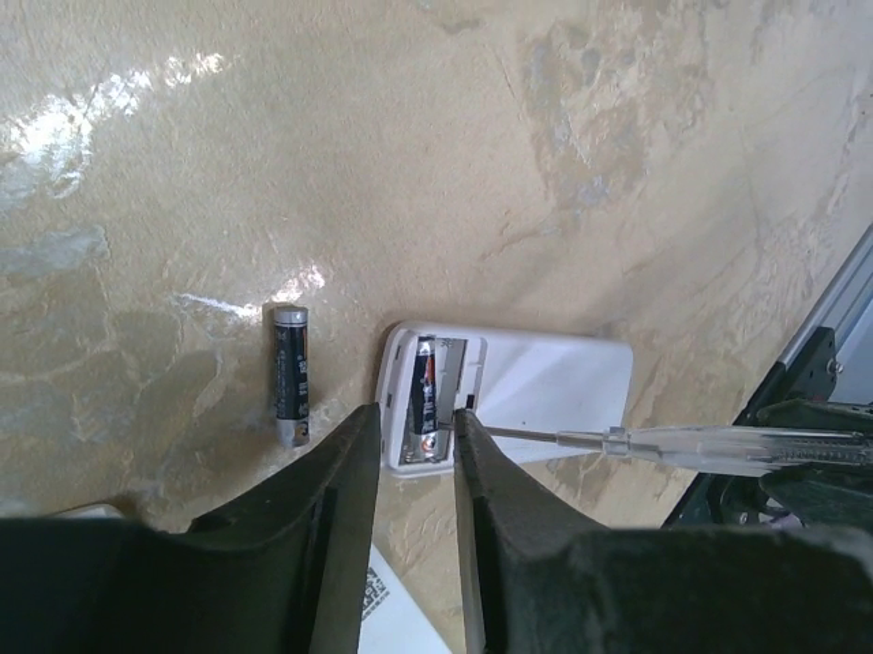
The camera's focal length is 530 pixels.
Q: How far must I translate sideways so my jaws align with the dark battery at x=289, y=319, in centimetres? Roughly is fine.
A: Left 4cm
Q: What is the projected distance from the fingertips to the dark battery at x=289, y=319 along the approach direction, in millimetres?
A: 25mm
